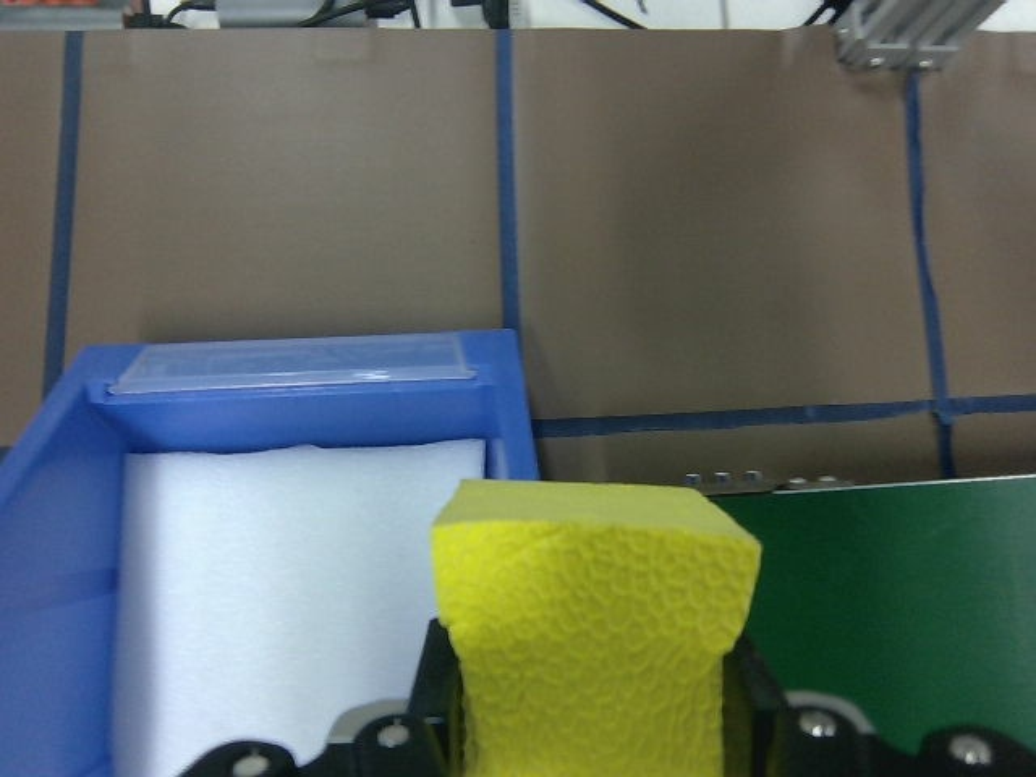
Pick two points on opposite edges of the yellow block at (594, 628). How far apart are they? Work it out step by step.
Real span ≈ 5.3 cm
Opposite edges: (449, 628), (742, 628)
Span in pixels = 742 - 449 = 293 px
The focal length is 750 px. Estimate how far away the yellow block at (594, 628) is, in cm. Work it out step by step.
Depth = focal length · real span / span in pixels = 750 · 5.3 / 293 = 13.6 cm
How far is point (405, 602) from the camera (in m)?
0.354
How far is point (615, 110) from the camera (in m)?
0.434
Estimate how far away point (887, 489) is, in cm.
34.1
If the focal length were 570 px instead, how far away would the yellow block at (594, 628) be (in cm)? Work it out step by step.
Depth = focal length · real span / span in pixels = 570 · 5.3 / 293 = 10.3 cm
